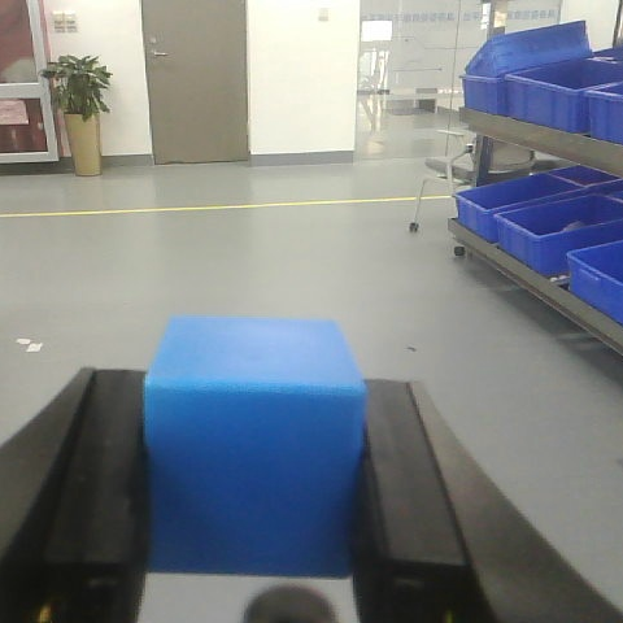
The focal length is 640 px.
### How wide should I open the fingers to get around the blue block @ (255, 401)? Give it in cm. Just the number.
3.1

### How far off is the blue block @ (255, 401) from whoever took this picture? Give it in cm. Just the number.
9.2

